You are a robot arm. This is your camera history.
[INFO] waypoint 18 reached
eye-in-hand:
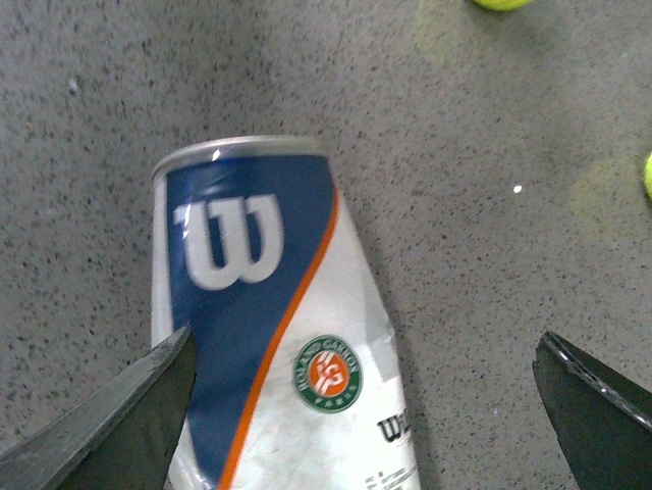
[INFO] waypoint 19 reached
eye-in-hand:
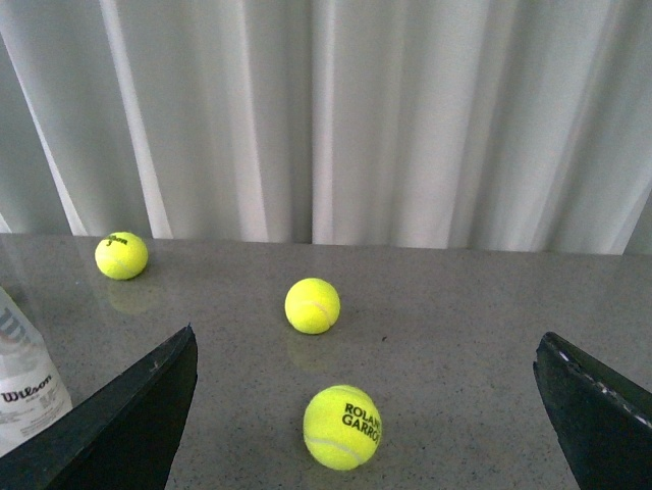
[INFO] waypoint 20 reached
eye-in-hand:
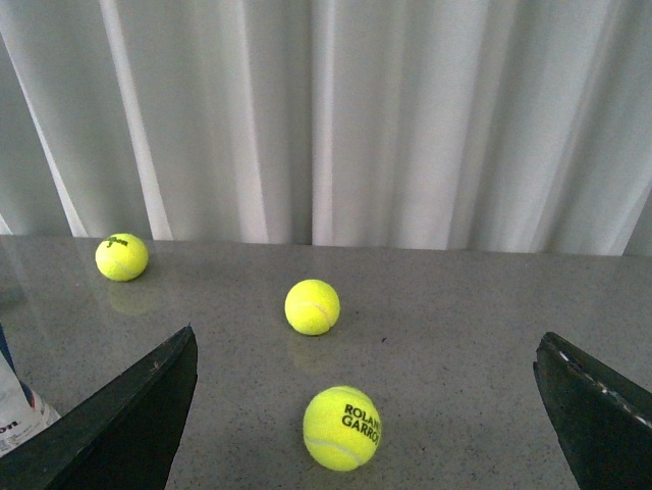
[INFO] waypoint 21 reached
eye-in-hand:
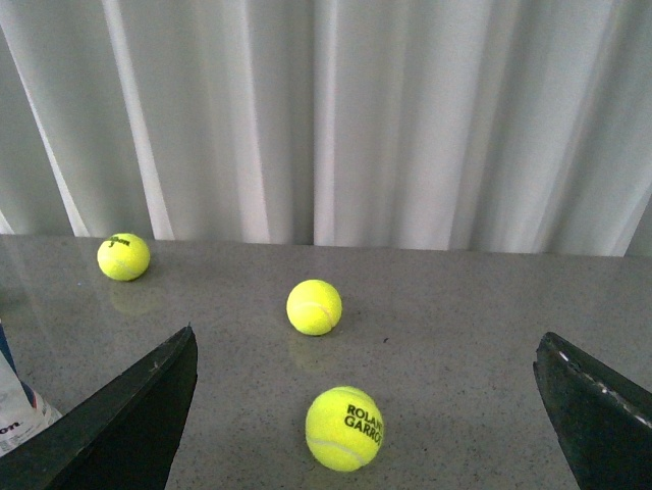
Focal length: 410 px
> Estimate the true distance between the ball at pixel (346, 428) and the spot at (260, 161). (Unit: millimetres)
414 mm
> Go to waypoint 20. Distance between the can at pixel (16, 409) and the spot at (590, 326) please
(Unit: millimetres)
621 mm
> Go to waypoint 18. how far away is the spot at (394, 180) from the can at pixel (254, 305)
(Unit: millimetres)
130 mm
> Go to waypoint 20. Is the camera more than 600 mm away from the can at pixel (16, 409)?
no
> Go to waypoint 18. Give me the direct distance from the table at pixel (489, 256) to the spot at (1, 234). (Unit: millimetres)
251 mm
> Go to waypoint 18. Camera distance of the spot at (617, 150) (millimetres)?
289 mm
